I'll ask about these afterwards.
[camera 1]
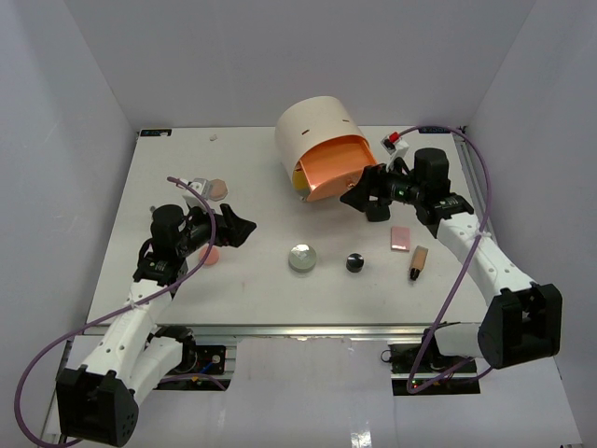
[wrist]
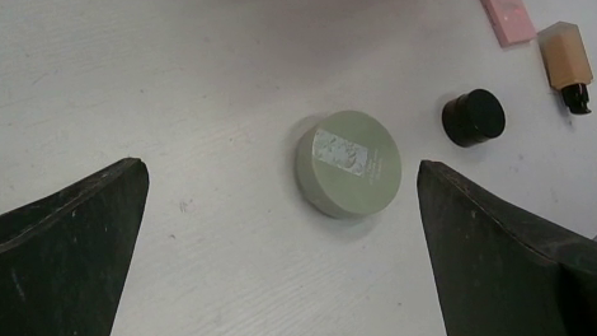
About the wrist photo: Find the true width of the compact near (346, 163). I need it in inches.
The physical width of the compact near (346, 163) comes out to 3.1 inches.

